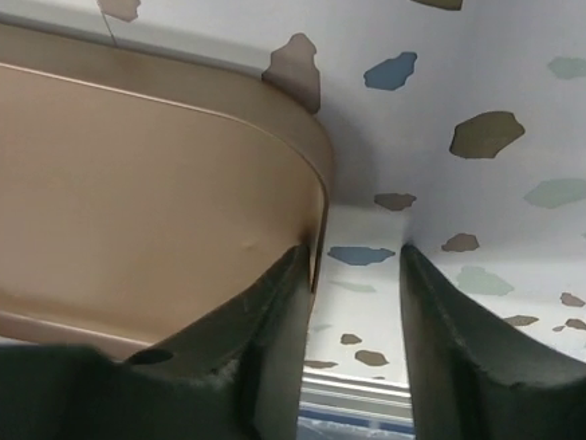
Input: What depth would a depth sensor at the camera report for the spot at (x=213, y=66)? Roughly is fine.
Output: 10 cm
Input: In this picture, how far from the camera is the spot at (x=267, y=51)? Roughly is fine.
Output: 10 cm
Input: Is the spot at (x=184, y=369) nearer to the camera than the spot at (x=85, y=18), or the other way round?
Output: The spot at (x=184, y=369)
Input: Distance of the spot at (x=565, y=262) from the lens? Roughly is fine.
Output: 13 cm
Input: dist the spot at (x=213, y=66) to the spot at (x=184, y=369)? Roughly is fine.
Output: 6 cm
